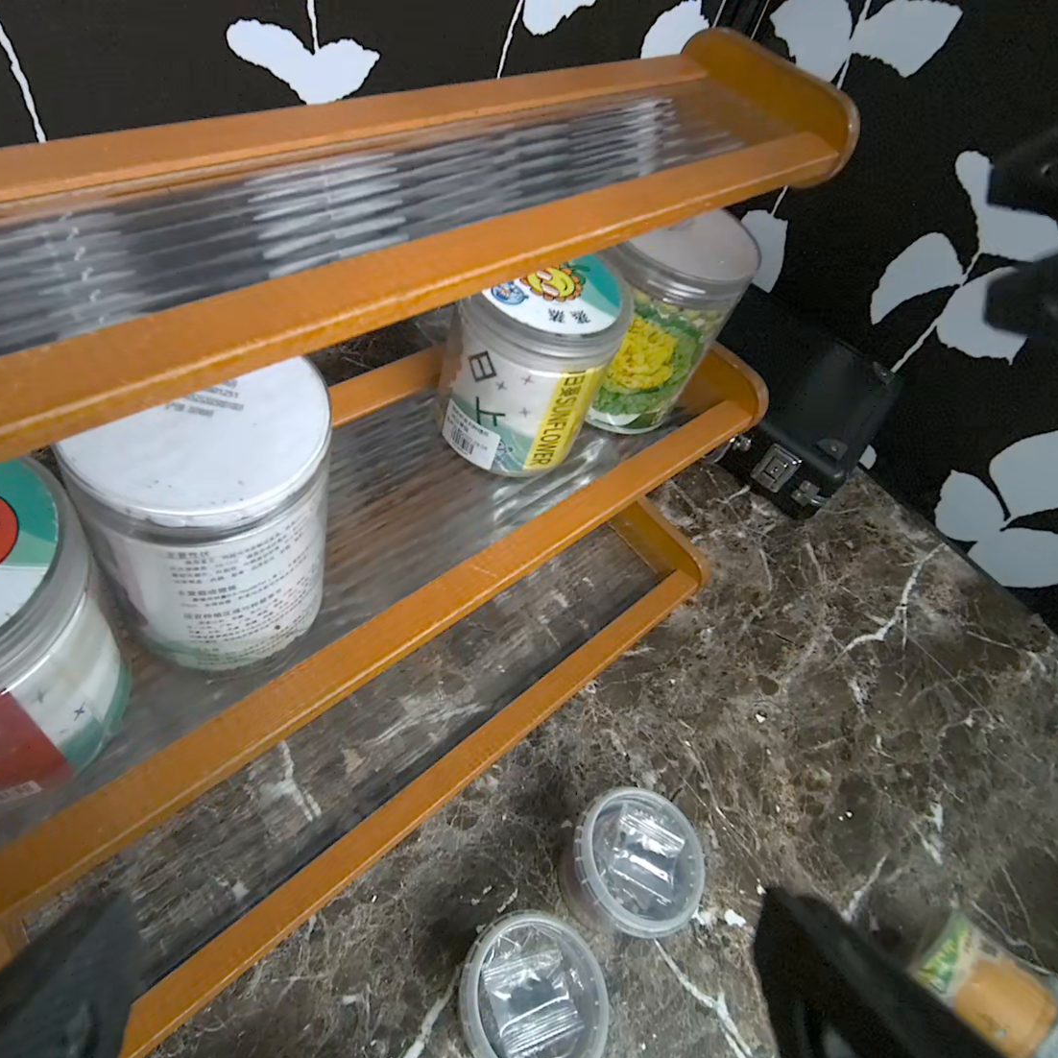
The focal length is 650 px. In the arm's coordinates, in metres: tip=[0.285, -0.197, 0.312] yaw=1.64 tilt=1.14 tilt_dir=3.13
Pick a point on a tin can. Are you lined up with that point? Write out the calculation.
Tin can: at (538, 333)
Where the gripper would land if lowered straight down: (345, 1048)
Offset right in the picture ≈ 0.050 m
Offset up in the picture ≈ 0.228 m
Picture right, in the arm's axes = (cos(yaw), sin(yaw)) = (cos(1.64), sin(1.64)) = (-0.069, 0.998)
Picture up, in the arm's axes = (-sin(yaw), cos(yaw)) = (-0.998, -0.069)
Move = offset right × picture right + offset up × picture up = 0.050 × (-0.069, 0.998) + 0.228 × (-0.998, -0.069) = (-0.231, 0.034) m
Goal = tip + move = (0.285, -0.197) + (-0.231, 0.034) = (0.054, -0.163) m
Distance to move = √((-0.231)² + 0.034²) = 0.233 m
Lined up (within 0.02 m)? 0.233 ≥ 0.02, so no
